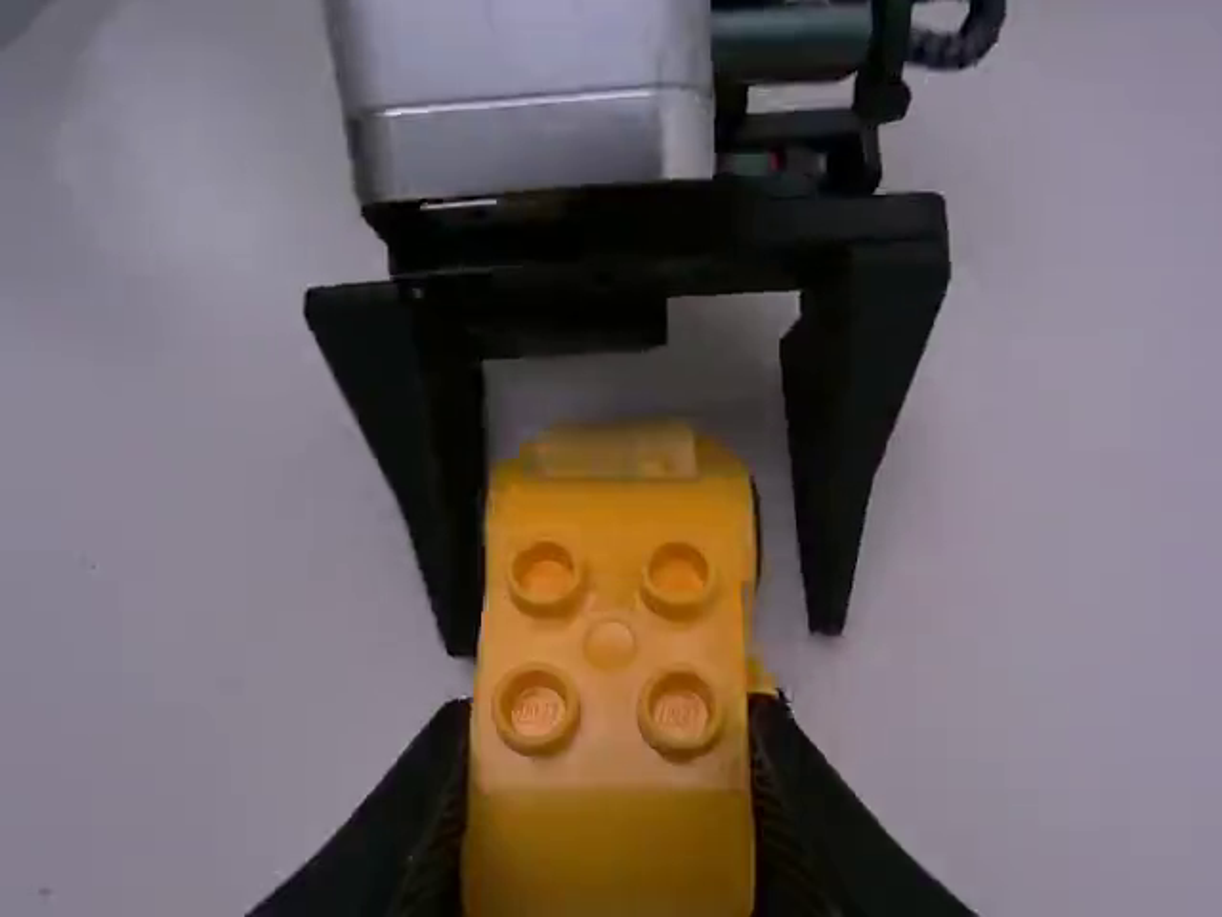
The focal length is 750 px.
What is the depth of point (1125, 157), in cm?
25.9
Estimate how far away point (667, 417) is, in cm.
20.5
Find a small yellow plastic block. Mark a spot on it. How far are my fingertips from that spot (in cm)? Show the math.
Where the fingertips would meet: pixel (618, 742), depth ~ 9.5 cm
Small yellow plastic block: pixel (608, 797), depth ~ 8.3 cm
Ahead = object depth - fingertip depth = 8.3 - 9.5 = -1.2 cm
Right of the fingertips ~ -0.1 cm
Down from the fingertips ~ 0.2 cm
Straight-line distance = sqrt(ahead**2 + right**2 + down**2) = sqrt((-1.2)**2 + (-0.1)**2 + 0.2**2) = 1.2 cm
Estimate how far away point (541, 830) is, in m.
0.082
